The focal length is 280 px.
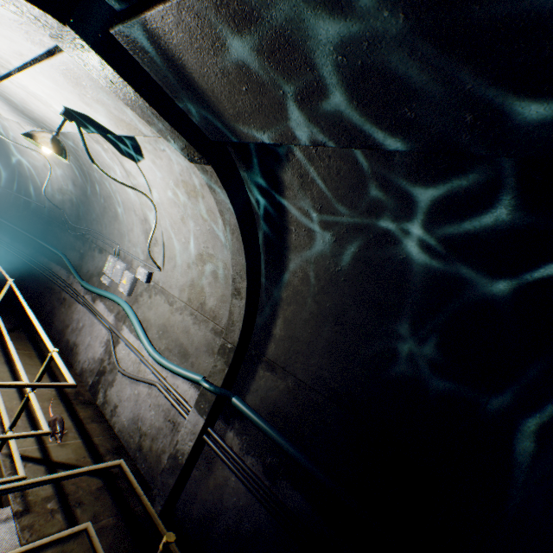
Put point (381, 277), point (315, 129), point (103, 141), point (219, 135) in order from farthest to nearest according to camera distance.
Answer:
point (103, 141), point (381, 277), point (219, 135), point (315, 129)

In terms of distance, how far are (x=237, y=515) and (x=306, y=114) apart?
3751mm

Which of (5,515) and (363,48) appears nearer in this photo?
(363,48)

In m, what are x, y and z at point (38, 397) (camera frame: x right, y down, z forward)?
(-3.58, 1.83, 4.16)

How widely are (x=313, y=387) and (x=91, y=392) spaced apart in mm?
4247

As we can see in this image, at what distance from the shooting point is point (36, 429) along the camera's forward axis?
11.8 feet

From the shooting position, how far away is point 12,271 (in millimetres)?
7031

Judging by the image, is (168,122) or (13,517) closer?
(168,122)

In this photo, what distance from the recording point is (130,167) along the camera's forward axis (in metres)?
4.01

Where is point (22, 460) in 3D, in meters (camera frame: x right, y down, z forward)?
(-2.60, 1.88, 2.82)

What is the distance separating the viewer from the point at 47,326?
20.7ft

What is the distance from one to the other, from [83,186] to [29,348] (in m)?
3.47

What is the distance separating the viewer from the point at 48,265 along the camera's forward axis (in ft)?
22.2

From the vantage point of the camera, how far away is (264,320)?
3.28 metres

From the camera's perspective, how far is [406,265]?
196 cm

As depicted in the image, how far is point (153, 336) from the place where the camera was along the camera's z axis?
4.50 meters

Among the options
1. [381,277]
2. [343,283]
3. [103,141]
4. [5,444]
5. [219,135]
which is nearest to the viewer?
[219,135]

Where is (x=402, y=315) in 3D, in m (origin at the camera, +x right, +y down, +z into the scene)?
(0.99, 0.31, 2.18)

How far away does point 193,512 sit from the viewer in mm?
3211

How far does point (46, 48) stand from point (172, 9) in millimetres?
1938

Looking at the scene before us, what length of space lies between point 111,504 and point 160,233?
3.55 meters

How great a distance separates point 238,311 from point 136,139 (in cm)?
233

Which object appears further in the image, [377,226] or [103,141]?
[103,141]
